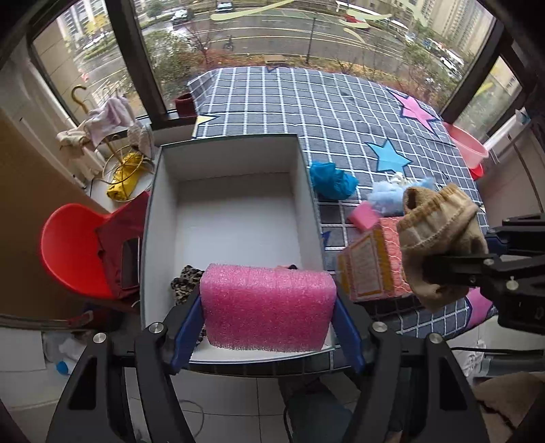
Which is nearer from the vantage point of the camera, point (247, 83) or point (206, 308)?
point (206, 308)

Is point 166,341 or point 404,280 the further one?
point 404,280

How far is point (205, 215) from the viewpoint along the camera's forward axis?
32.7 centimetres

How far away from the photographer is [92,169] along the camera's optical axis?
906 millimetres

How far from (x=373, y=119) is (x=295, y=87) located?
224 mm

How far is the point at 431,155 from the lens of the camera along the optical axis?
41.4cm

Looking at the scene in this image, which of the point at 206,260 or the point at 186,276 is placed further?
the point at 206,260

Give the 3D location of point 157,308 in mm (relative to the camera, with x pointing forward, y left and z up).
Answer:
(219, 134, -93)

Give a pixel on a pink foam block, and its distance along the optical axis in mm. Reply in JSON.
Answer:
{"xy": [269, 302], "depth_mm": 96}

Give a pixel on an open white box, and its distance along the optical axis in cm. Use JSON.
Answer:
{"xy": [231, 217], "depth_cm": 32.7}

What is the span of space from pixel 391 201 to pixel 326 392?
46.9cm

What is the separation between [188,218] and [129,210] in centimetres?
42.2

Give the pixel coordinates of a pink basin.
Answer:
(466, 146)

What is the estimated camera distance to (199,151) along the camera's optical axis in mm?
283

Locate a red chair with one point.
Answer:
(72,244)

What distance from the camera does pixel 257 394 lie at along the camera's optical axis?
673 mm

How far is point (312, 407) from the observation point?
0.311 metres

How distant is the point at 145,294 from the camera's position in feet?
0.644

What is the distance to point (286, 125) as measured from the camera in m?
0.405

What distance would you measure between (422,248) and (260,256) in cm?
23.5

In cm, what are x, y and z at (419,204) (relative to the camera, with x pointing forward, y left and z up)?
(10.4, -9.4, 1.7)
